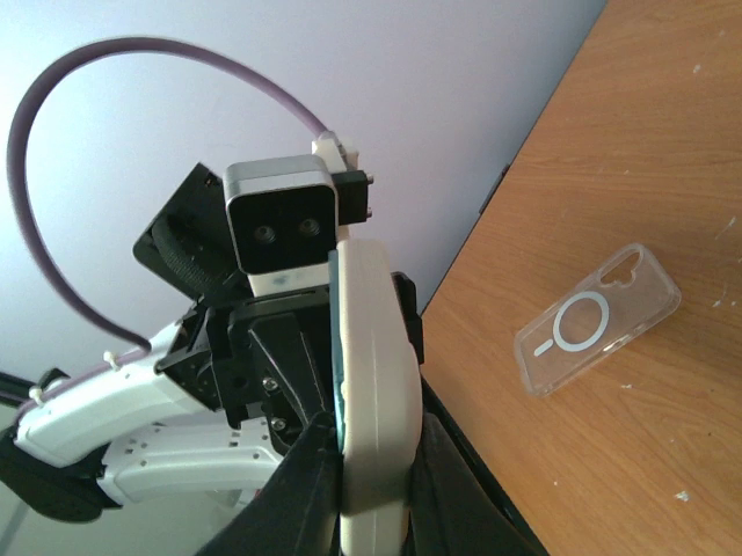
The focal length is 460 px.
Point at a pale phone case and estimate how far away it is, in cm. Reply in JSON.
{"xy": [598, 317], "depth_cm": 37.5}
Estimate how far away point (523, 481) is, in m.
0.38
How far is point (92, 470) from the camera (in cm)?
41.0
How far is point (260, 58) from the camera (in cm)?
60.5
